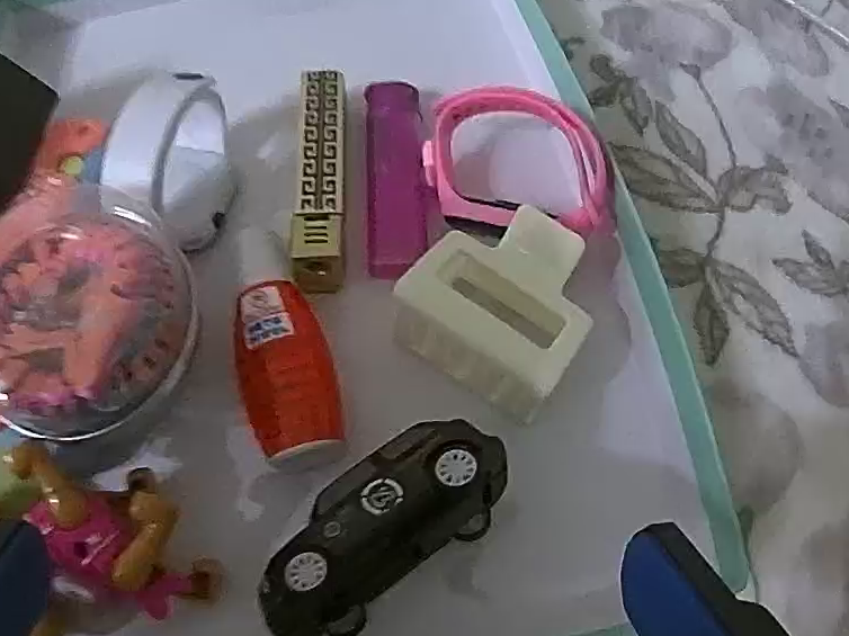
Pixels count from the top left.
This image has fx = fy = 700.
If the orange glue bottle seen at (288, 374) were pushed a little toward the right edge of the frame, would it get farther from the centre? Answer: no
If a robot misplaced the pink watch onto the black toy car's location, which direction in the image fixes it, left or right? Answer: right
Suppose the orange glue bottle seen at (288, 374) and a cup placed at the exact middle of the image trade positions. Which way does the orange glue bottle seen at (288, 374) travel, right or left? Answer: right
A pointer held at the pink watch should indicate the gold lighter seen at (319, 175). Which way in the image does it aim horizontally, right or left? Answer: left
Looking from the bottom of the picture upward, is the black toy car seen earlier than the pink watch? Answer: yes
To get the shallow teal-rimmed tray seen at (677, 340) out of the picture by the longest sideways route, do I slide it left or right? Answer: left
